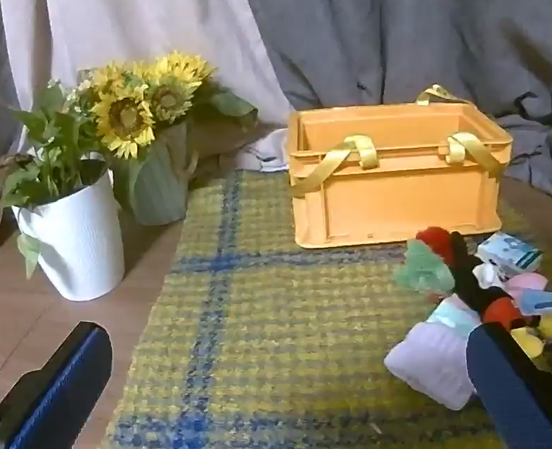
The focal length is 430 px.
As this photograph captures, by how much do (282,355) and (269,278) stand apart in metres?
0.14

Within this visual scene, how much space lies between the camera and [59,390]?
0.08 meters

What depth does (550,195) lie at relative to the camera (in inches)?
25.48

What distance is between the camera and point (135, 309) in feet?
1.74

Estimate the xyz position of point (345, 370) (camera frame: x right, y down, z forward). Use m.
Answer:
(0.067, 0.142, 0.402)

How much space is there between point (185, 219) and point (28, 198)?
28.8 centimetres

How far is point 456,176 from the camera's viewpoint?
0.53m

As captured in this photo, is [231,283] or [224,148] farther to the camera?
[224,148]

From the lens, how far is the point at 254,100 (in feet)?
2.60

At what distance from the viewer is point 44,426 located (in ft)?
0.24

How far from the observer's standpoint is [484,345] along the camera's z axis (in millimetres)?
101

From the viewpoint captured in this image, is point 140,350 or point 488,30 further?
point 488,30

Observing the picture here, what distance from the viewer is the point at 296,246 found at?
1.976 feet

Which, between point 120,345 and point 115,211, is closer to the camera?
point 120,345

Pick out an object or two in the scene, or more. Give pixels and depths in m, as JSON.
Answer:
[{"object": "orange crate", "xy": [396, 181], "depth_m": 0.537}]

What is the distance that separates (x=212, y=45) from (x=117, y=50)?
174mm

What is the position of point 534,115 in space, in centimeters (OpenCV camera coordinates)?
(47.9, -19.6, 68.4)

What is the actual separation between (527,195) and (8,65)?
1.06 meters
